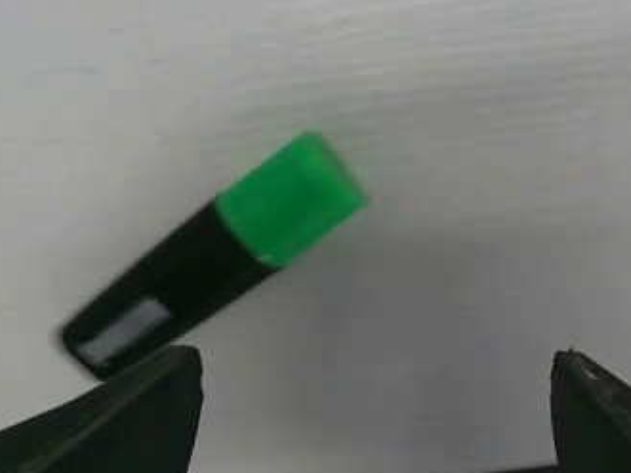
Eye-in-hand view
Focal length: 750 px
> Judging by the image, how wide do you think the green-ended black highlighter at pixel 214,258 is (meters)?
Approximately 0.027 m.
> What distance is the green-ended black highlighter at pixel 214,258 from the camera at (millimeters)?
213 mm or so.
